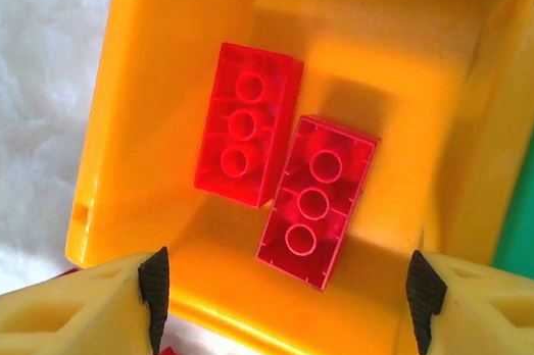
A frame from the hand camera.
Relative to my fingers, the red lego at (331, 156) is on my right.
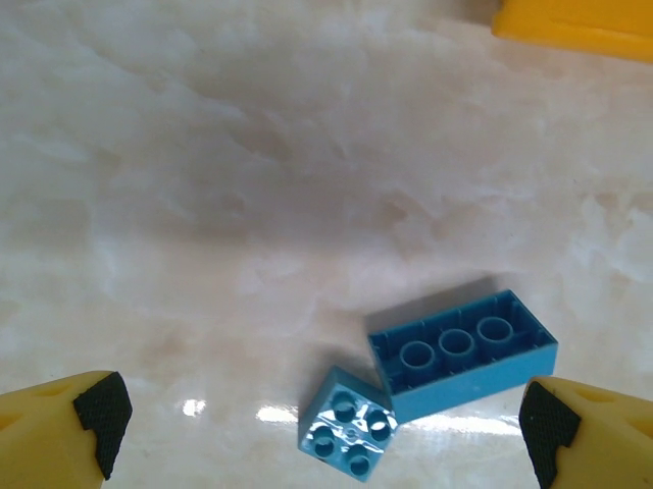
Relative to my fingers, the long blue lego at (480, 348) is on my right.
